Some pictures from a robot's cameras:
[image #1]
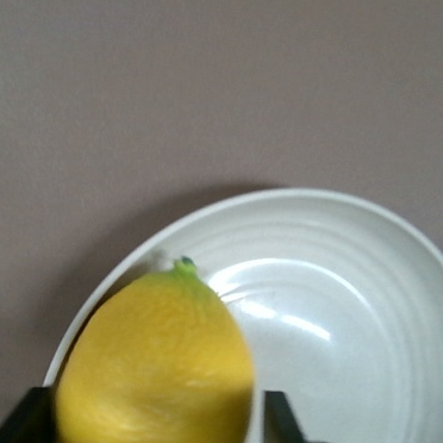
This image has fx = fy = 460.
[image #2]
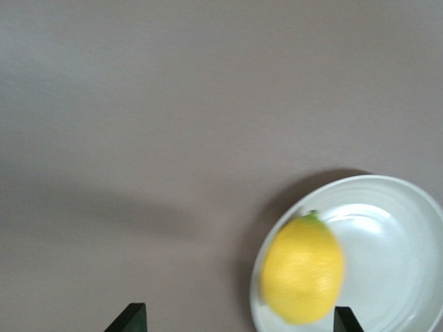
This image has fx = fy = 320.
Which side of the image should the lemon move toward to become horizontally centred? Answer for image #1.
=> Right.
